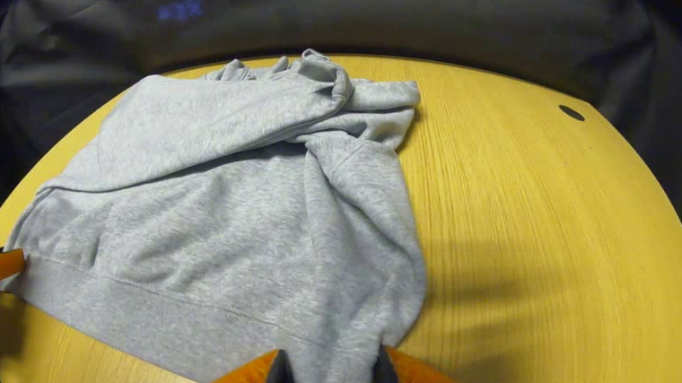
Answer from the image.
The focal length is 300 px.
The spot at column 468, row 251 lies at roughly 18 centimeters from the camera.
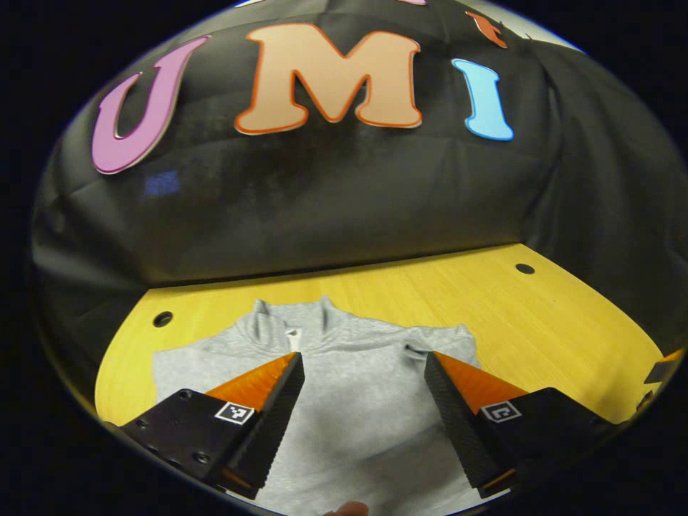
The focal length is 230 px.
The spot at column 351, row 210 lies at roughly 42 centimeters from the camera.
